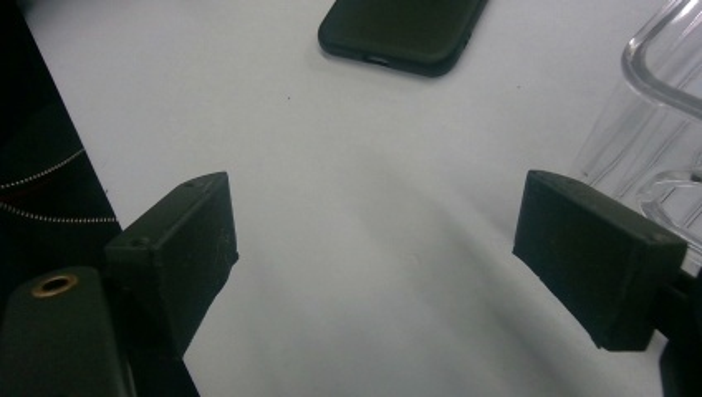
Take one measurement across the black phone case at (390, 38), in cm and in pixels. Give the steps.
Physical size ≈ 7.7 cm
Edge pixels: (318, 38), (469, 38)
Size in the image = 469 - 318 = 151 px
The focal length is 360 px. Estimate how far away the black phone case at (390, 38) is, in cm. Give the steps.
Depth = focal length · physical size / size in the image = 360 · 7.7 / 151 = 18.4 cm
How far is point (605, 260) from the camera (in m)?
0.070
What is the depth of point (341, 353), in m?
0.136
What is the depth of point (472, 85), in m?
0.163
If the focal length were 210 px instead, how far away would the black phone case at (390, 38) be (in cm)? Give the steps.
Depth = focal length · physical size / size in the image = 210 · 7.7 / 151 = 10.7 cm
